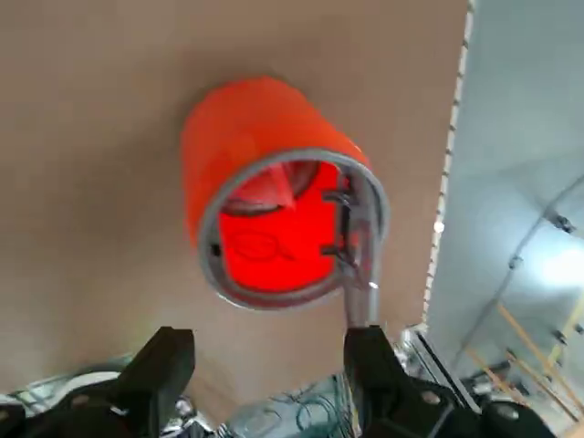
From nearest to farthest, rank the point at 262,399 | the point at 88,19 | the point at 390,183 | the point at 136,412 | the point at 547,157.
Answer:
the point at 136,412
the point at 88,19
the point at 390,183
the point at 262,399
the point at 547,157

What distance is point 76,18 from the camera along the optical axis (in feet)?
1.106

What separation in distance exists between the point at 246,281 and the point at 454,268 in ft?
6.254

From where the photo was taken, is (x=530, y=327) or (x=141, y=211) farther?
(x=530, y=327)

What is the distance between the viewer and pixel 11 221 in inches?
16.74

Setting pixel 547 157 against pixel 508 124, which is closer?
pixel 508 124

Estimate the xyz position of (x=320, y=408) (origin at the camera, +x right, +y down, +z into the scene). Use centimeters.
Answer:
(16.9, 121.1, 228.9)

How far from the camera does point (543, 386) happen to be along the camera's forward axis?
2507 millimetres

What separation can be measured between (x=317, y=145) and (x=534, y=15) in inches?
59.72

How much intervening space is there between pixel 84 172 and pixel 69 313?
23.8 cm

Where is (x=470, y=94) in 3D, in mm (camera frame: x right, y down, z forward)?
(697, -510, 1391)

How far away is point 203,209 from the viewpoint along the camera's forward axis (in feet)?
0.866

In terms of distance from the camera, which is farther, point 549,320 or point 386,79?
point 549,320

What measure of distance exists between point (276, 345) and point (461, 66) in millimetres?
575

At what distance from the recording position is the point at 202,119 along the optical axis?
0.358m

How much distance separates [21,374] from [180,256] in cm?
33.3

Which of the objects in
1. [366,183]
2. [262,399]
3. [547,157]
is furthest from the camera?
[547,157]

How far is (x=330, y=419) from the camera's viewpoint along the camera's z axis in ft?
7.878

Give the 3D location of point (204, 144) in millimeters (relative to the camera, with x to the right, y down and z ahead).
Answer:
(-79, -69, 312)

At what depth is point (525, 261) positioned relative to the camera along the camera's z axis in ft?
7.004

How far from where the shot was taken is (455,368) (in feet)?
8.754

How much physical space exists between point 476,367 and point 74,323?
118.66 inches

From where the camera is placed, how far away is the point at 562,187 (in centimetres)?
185.5
